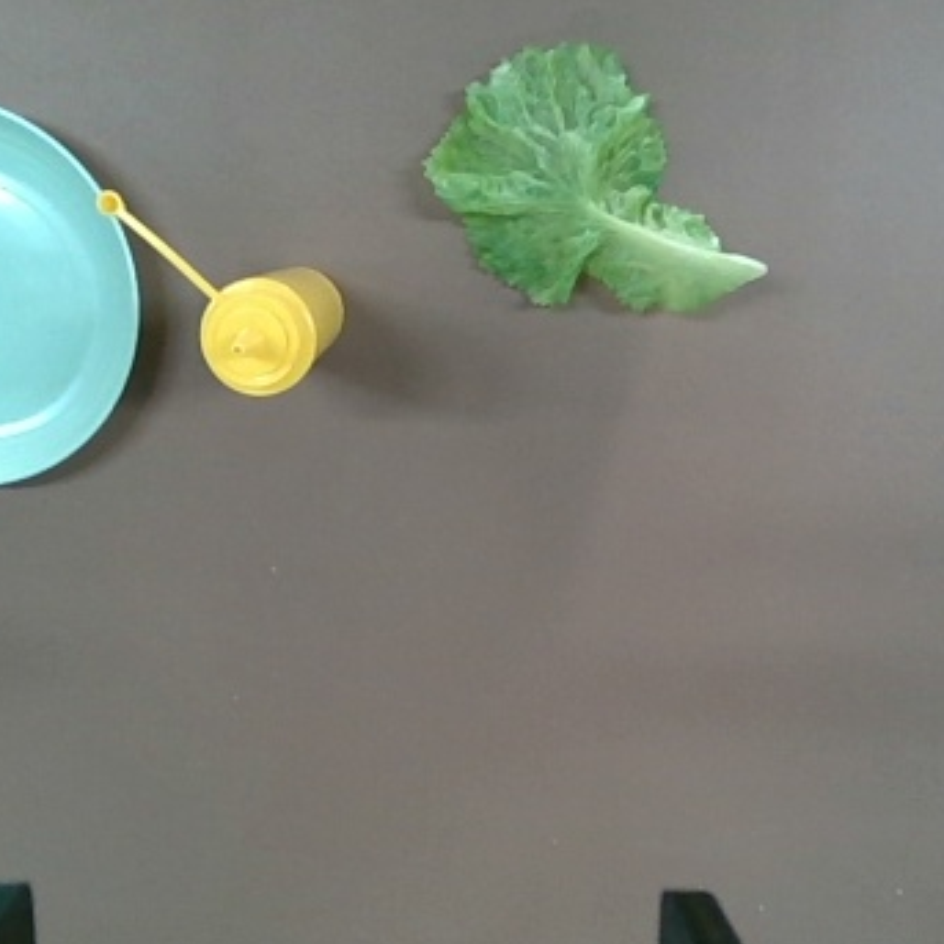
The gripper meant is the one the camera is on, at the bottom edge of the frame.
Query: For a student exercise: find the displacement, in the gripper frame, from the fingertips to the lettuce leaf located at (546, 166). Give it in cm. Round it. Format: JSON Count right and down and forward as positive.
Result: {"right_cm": 7, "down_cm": -20, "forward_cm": 39}
